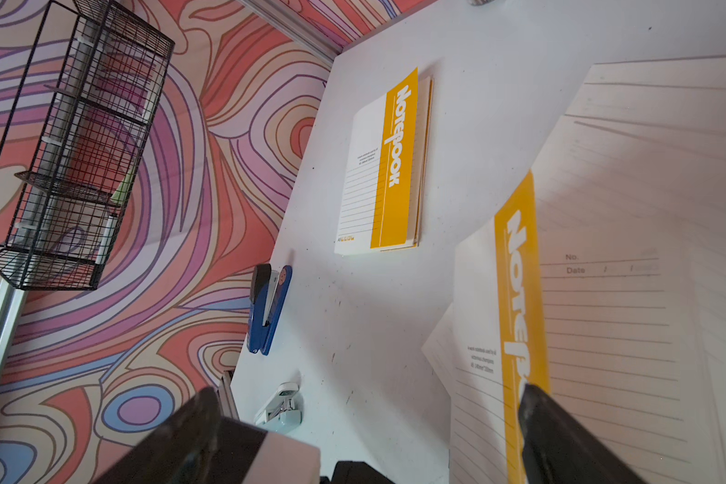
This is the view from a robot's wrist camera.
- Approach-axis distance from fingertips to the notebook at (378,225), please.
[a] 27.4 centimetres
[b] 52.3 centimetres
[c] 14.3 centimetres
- [a]
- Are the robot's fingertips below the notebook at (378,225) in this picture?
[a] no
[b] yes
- [b]
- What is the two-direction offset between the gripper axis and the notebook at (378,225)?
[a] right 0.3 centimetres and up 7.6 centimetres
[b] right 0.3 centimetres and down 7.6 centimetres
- [b]
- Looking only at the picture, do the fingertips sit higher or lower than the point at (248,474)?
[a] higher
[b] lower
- [a]
